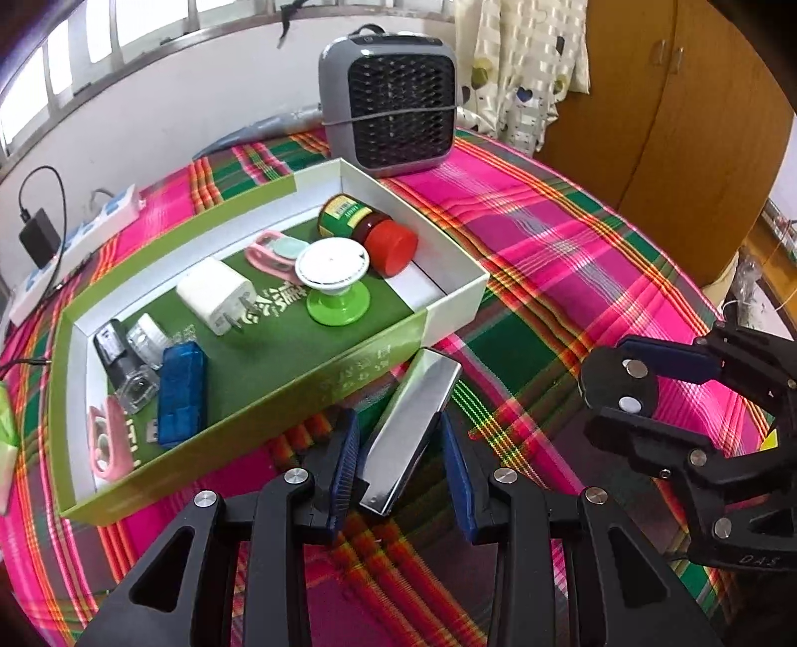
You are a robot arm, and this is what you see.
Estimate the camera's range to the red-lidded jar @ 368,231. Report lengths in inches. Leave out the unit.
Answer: 6.0
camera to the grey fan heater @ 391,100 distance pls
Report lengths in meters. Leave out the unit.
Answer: 0.178
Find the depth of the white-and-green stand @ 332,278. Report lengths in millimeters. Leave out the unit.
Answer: 129
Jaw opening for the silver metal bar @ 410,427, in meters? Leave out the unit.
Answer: 0.021
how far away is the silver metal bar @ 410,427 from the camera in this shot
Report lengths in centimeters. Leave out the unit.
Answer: 11.9
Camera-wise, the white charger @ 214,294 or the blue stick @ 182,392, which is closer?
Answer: blue stick
